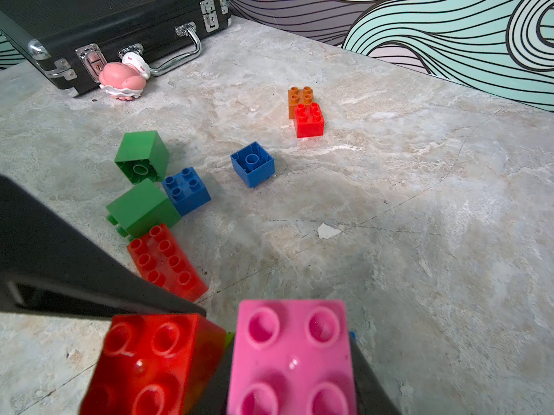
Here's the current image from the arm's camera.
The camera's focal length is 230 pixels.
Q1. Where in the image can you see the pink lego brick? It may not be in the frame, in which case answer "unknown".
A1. 292,359

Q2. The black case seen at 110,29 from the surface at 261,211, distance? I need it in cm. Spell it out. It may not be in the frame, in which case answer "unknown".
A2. Thirty-three centimetres.

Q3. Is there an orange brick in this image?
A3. Yes.

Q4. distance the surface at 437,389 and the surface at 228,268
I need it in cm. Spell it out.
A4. Sixteen centimetres.

